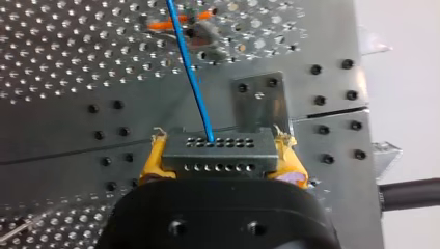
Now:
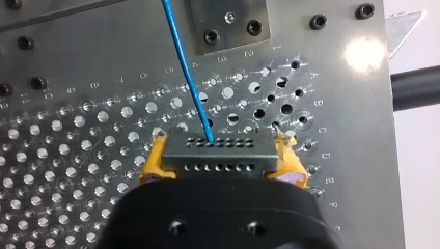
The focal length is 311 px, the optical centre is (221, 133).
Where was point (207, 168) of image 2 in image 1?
moved
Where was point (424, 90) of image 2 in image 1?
[406, 198]
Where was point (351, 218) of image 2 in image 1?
out of view
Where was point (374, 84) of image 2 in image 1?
[367, 196]
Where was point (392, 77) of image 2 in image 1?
[382, 187]
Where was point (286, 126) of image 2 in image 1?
hidden
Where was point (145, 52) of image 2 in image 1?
hidden
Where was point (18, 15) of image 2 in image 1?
[123, 139]
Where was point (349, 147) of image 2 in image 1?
[350, 238]
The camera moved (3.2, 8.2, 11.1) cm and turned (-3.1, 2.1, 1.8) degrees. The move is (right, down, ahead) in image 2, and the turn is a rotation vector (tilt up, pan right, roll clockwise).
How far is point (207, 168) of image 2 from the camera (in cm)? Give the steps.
Same point in image 1: it moved, so can't triangulate
Depth ≈ 11.4 cm
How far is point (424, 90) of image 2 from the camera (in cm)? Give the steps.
Same point in image 1: (406, 198)
Lens distortion: small
Corrected for the turn = (406, 198) rotated by (3.1, -2.1, -1.8) degrees = (391, 174)
Disparity in y = 174 - 90 = 84 px
Pixels from centre = 174 - 133 = 41 px
Depth = (focal length × move down - pixels from centre × move ahead) / disparity = (311 × 8.2 - 41 × 11.1) / 84 = (2550.2 - 455.1) / 84 = 2095.1 / 84 = 24.9 cm
